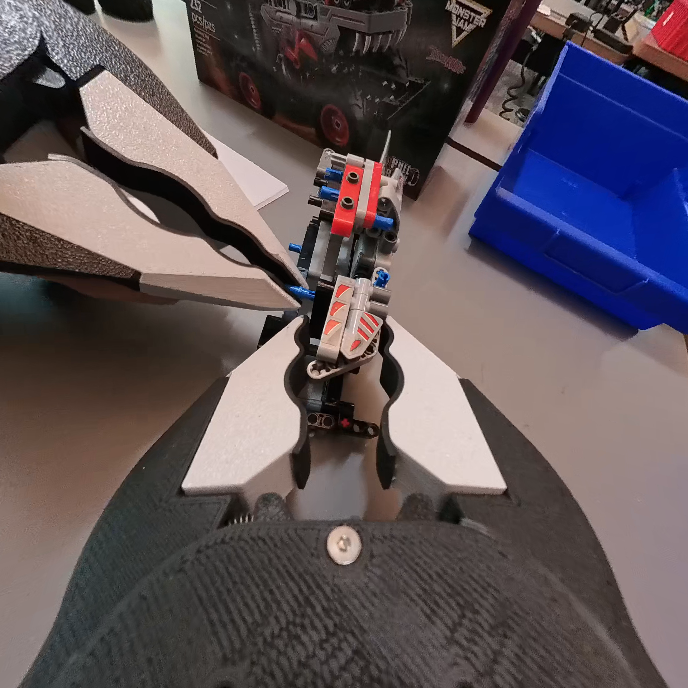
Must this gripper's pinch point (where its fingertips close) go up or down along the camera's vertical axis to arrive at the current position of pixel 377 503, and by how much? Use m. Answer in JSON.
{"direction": "down", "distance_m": 0.097}

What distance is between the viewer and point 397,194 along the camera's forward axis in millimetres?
133

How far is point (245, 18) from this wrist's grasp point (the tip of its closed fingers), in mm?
288

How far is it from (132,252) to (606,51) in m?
1.68

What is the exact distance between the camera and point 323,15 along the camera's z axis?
22.0 cm

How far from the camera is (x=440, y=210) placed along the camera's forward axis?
294mm

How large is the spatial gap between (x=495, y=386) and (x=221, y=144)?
1.011ft

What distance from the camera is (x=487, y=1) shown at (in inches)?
7.10

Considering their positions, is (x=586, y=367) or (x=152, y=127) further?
(x=586, y=367)

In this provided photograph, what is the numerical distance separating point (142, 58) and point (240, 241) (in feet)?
1.14

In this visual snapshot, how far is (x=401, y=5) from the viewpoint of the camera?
198mm

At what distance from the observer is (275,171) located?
26.2 cm

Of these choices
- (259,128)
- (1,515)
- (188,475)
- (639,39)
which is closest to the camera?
(188,475)

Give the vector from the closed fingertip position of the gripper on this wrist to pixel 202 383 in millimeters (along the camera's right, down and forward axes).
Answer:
(-78, 36, 6)

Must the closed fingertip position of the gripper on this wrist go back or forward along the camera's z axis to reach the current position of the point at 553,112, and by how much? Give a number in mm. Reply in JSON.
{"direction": "forward", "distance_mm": 225}

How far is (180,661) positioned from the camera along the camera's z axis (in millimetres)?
38

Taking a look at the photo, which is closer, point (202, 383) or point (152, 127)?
point (152, 127)

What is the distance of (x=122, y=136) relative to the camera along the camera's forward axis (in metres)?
0.10

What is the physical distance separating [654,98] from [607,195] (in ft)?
0.34

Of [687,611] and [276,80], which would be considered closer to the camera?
[687,611]

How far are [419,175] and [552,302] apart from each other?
17.0cm

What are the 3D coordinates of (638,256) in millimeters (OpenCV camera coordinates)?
(339, -101, 332)

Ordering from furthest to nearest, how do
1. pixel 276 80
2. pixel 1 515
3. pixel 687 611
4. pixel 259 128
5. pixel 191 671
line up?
pixel 259 128 → pixel 276 80 → pixel 687 611 → pixel 1 515 → pixel 191 671

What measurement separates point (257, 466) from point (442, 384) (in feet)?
0.19

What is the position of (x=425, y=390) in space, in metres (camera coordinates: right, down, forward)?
(0.025, 0.014, 0.087)

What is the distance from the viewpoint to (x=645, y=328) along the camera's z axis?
10.52 inches

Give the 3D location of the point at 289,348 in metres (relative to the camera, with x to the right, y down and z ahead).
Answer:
(-0.020, 0.002, 0.106)
